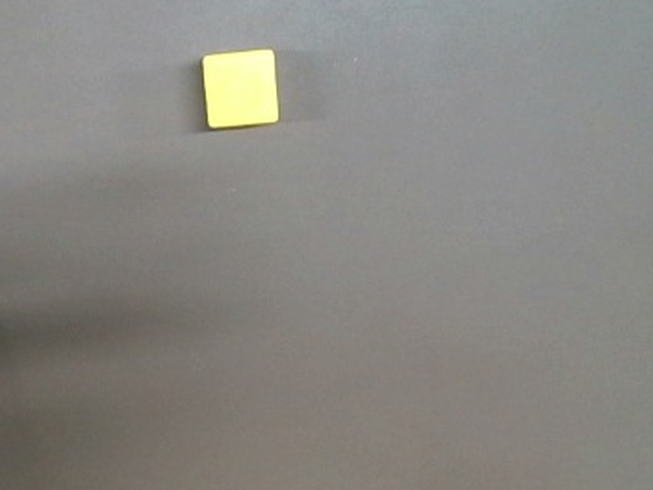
<question>Before the grasp: does the block @ (238, 78) fit within a 34mm grip aperture? Format: JSON</question>
<answer>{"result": false}</answer>
